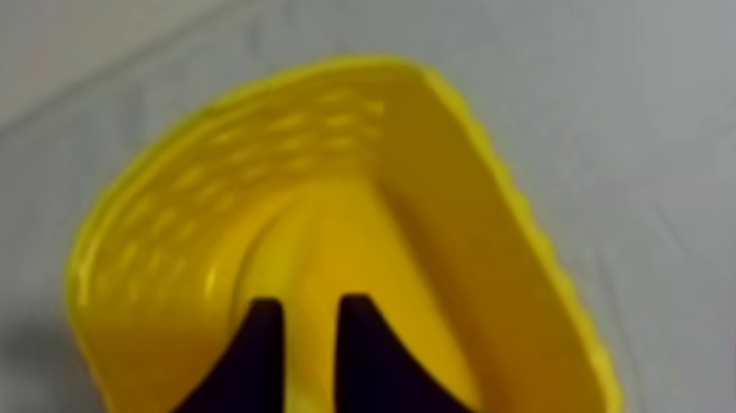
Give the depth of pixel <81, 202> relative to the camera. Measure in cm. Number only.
41.2
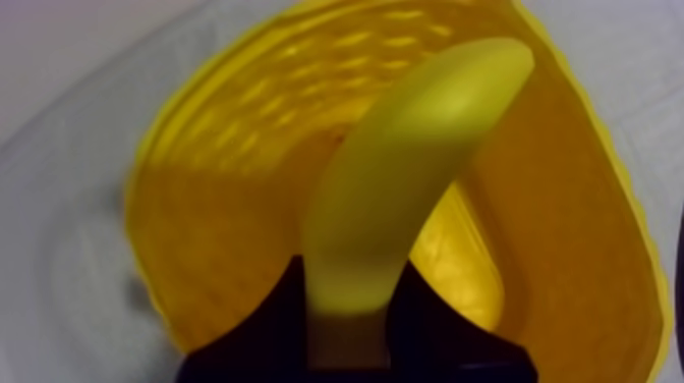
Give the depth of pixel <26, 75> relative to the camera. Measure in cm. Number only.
25.5
